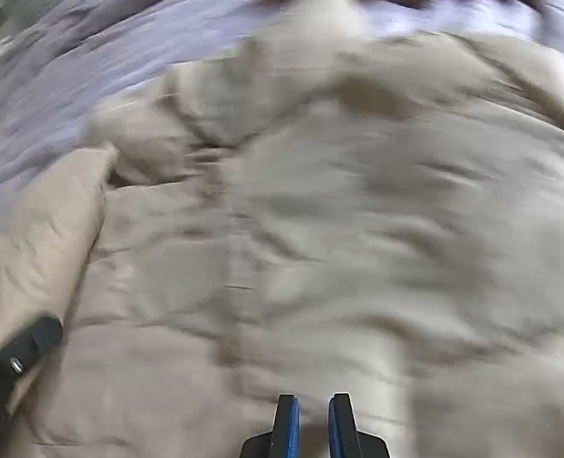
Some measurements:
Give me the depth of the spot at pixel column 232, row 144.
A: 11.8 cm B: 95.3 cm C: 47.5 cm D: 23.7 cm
D: 23.7 cm
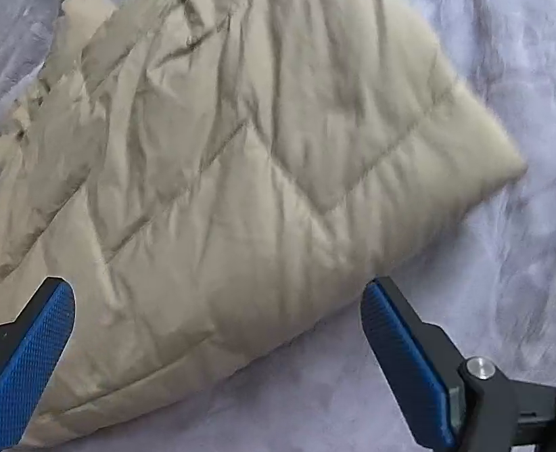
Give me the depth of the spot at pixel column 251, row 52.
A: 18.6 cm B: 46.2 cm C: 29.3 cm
A: 18.6 cm
